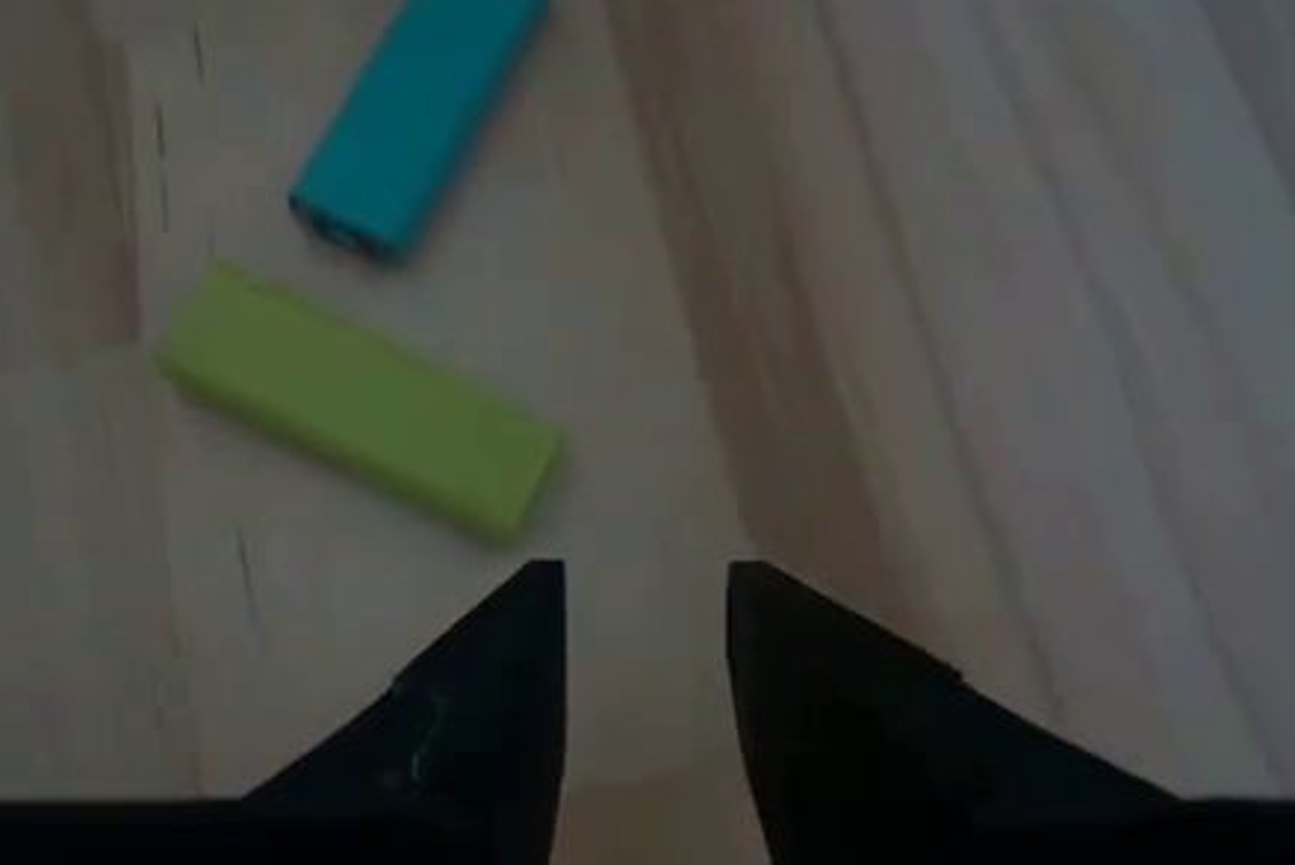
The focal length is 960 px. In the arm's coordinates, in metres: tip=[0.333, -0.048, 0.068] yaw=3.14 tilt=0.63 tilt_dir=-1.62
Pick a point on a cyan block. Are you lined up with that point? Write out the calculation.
Cyan block: at (423, 87)
Spot straight below the gripper: (597, 644)
Error right in the picture ≈ -0.036 m
Error up in the picture ≈ 0.110 m
Picture right, in the arm's axes = (cos(yaw), sin(yaw)) = (cos(3.14), sin(3.14)) = (-1.000, 0.002)
Picture up, in the arm's axes = (-sin(yaw), cos(yaw)) = (-0.002, -1.000)
Move = error right · picture right + error up · picture up = -0.036 · (-1.000, 0.002) + 0.110 · (-0.002, -1.000) = (0.036, -0.110) m
New position = tip + move = (0.333, -0.048) + (0.036, -0.110) = (0.369, -0.158) m
Length of the move = √(0.036² + (-0.110)²) = 0.116 m
Lined up (within 0.02 m)? 0.116 ≥ 0.02, so no
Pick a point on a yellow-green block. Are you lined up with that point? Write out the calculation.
Yellow-green block: at (364, 402)
Spot straight below the gripper: (597, 644)
Error right in the picture ≈ -0.044 m
Error up in the picture ≈ 0.042 m
Picture right, in the arm's axes = (cos(yaw), sin(yaw)) = (cos(3.14), sin(3.14)) = (-1.000, 0.002)
Picture up, in the arm's axes = (-sin(yaw), cos(yaw)) = (-0.002, -1.000)
Move = error right · picture right + error up · picture up = -0.044 · (-1.000, 0.002) + 0.042 · (-0.002, -1.000) = (0.044, -0.042) m
New position = tip + move = (0.333, -0.048) + (0.044, -0.042) = (0.377, -0.090) m
Length of the move = √(0.044² + (-0.042)²) = 0.061 m
Lined up (within 0.02 m)? 0.061 ≥ 0.02, so no
